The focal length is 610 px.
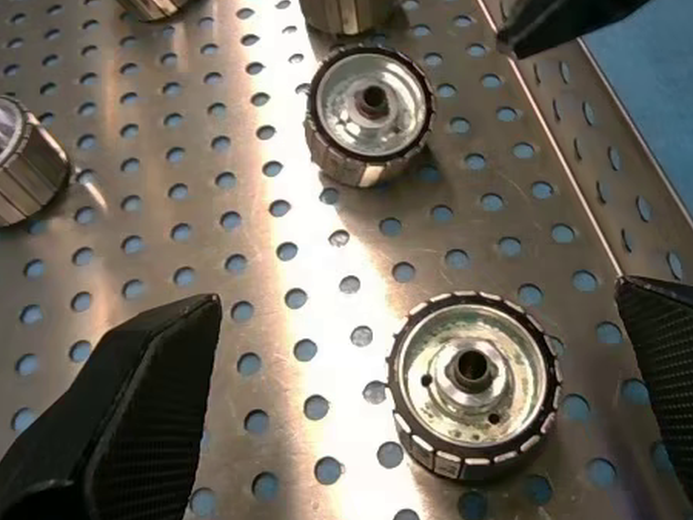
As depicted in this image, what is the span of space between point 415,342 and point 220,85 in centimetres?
12.4

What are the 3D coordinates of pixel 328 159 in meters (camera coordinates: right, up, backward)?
(-0.005, 0.029, -0.175)

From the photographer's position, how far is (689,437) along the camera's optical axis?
0.09 meters

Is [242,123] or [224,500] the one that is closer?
[224,500]

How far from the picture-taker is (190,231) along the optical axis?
18.8cm

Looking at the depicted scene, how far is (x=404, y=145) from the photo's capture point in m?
0.17

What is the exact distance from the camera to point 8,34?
0.24 metres

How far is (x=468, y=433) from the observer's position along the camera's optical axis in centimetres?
13.4

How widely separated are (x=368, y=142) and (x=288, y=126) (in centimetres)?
4.2

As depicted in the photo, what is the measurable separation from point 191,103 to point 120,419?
0.16 metres

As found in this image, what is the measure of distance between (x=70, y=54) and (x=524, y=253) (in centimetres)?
18.2

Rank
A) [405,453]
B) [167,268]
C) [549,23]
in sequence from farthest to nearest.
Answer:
[167,268], [405,453], [549,23]

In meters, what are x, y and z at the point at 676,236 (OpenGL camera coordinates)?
(0.092, 0.007, -0.164)

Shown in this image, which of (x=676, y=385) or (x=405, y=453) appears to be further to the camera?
(x=405, y=453)

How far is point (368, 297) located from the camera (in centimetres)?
17.1

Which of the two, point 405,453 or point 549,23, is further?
point 405,453

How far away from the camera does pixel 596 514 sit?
0.463ft

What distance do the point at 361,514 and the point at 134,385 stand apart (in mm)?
92

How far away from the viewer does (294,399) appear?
161mm

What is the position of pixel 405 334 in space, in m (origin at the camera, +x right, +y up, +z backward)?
(0.014, -0.017, -0.142)

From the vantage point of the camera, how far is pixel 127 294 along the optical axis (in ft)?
0.59

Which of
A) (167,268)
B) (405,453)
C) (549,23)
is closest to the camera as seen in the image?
(549,23)

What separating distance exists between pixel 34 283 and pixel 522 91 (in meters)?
0.17
